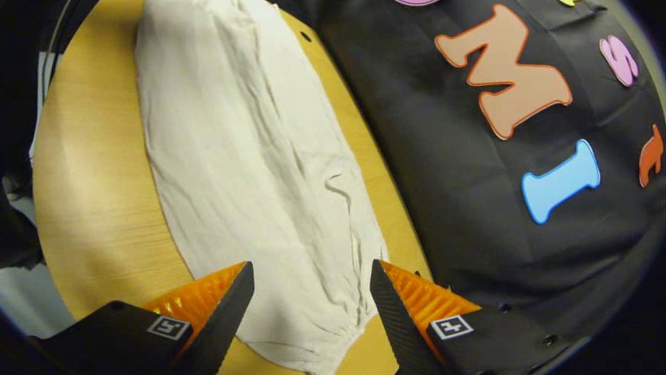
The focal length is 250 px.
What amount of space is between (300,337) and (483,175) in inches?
24.87

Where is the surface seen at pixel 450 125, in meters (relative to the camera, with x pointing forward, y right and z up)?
(0.642, 0.348, 0.196)

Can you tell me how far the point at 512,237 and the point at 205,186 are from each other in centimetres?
75.7

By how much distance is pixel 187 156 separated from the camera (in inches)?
8.21

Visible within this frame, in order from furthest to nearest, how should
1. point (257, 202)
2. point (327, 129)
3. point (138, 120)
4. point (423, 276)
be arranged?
point (423, 276) → point (327, 129) → point (257, 202) → point (138, 120)

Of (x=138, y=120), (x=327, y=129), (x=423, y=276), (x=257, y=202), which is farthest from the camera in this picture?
(x=423, y=276)

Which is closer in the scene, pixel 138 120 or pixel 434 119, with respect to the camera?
pixel 138 120

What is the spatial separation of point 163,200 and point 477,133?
729 millimetres

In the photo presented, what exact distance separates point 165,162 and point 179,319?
172 millimetres

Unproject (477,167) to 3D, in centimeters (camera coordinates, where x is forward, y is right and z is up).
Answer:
(61.0, 41.0, 5.2)

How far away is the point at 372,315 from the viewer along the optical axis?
34.1 cm

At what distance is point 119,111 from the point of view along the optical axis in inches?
6.24

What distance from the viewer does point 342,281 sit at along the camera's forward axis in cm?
31.2

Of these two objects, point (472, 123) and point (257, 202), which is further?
point (472, 123)

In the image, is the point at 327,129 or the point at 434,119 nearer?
the point at 327,129

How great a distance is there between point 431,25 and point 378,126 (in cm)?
44.0

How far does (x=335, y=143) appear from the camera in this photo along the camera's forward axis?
50.2 cm

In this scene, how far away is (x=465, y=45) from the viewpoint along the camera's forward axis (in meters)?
0.554

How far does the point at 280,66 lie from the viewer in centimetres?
44.4

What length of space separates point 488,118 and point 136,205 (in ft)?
2.560

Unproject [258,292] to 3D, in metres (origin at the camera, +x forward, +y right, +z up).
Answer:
(0.219, -0.071, -0.122)

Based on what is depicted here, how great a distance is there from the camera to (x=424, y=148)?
0.683 metres

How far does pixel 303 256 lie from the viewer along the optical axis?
28.5cm
